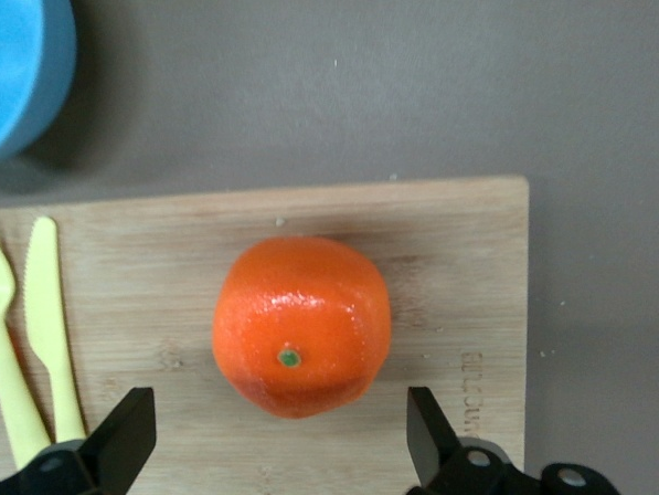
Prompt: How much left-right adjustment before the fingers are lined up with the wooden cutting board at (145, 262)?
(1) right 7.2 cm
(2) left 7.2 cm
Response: (2) left 7.2 cm

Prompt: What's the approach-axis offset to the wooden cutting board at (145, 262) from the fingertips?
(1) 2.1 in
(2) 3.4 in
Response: (1) 2.1 in

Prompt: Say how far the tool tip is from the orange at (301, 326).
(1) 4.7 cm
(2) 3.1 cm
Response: (2) 3.1 cm

